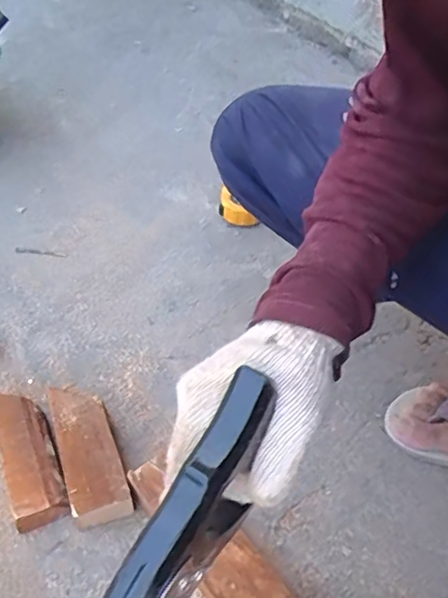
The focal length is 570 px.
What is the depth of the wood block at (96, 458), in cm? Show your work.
Edges: (75, 391), (106, 523)
Actual size: about 13.9 cm
Size in pixels = sqrt((106 - 75)^2 + (523 - 391)^2) = 136 px
Depth = focal length * actual size / size in pixels = 570 * 13.9 / 136 = 58.3 cm
